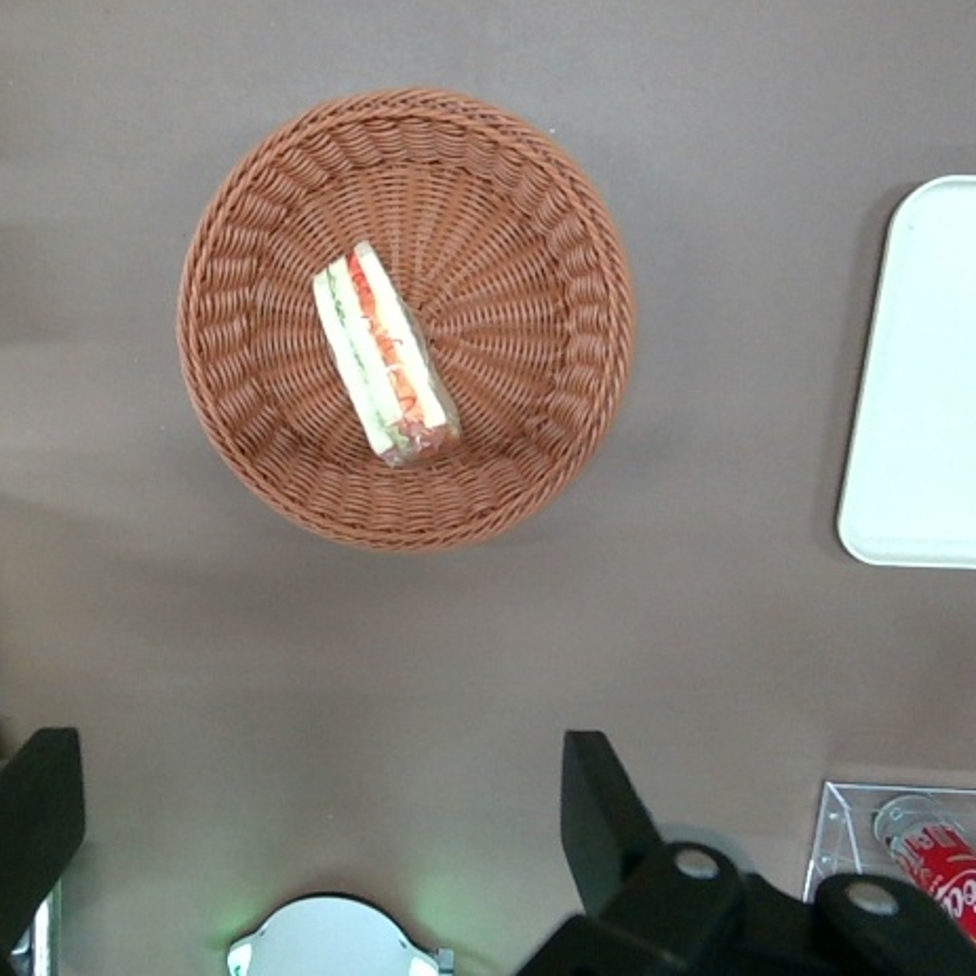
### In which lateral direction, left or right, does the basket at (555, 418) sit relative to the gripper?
That's right.

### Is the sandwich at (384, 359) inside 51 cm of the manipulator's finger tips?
Yes

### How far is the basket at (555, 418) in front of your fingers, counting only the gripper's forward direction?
Roughly 405 mm.

